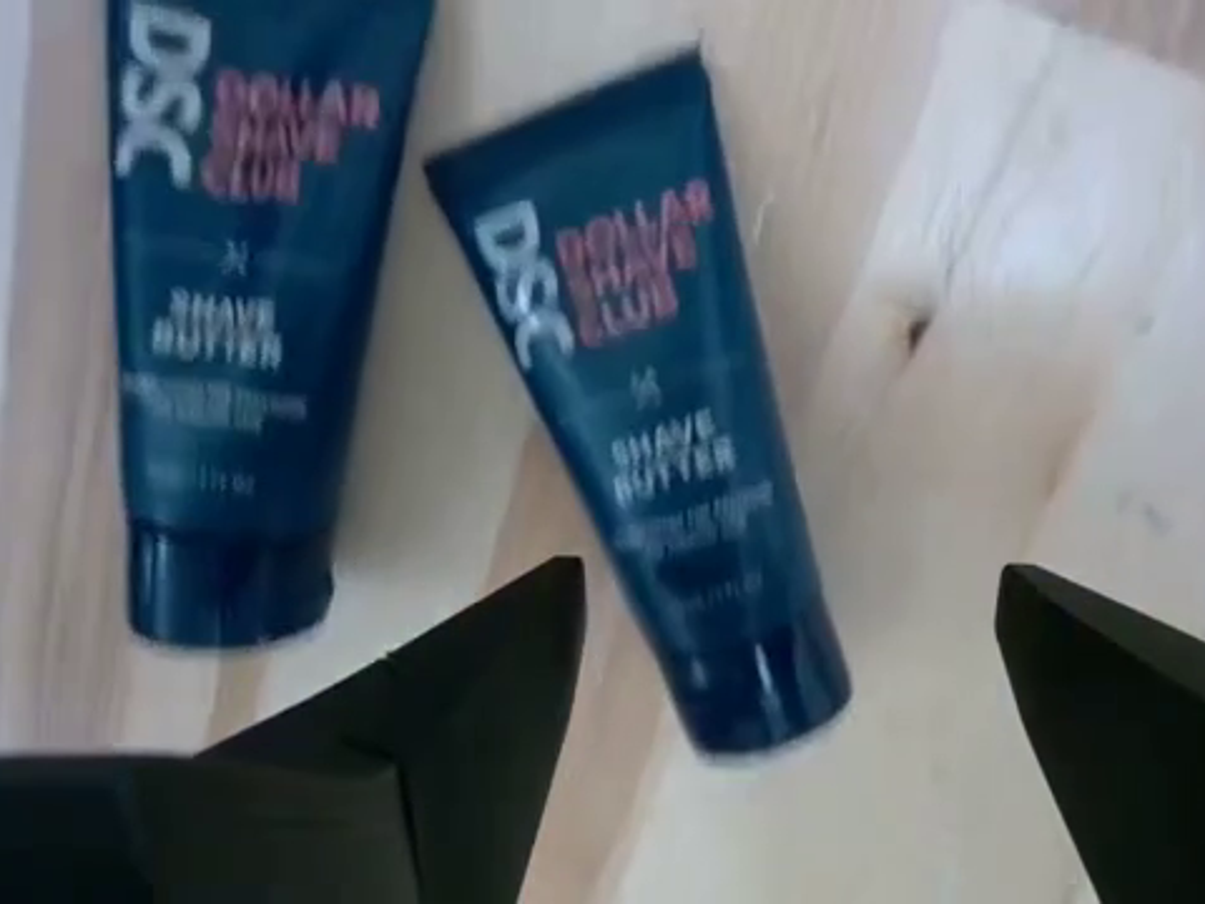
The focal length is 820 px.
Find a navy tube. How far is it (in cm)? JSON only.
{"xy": [583, 199], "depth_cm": 11.4}
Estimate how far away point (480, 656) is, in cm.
7.5
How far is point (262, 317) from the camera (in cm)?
11.5
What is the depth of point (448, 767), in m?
0.07
